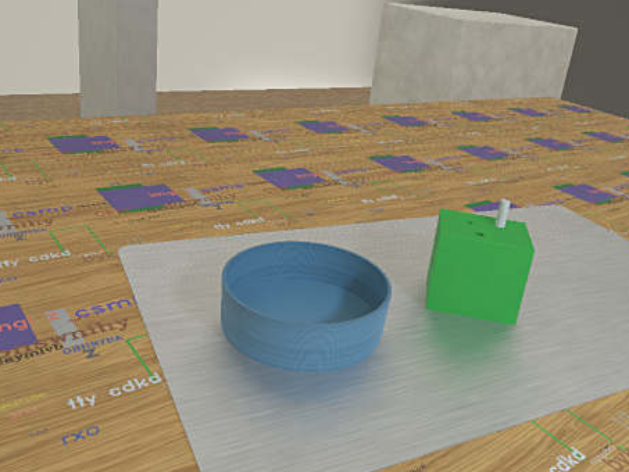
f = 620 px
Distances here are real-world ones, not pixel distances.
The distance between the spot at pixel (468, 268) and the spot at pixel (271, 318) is 18.4 cm.
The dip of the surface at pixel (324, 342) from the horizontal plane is 88°.
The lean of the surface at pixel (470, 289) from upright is 0°.
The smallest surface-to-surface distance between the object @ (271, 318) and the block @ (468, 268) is 4.7 cm.
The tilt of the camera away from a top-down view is 65°.
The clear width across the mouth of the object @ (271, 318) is 12.6 cm.
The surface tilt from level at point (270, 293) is 0°.
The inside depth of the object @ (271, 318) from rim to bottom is 3.6 cm.
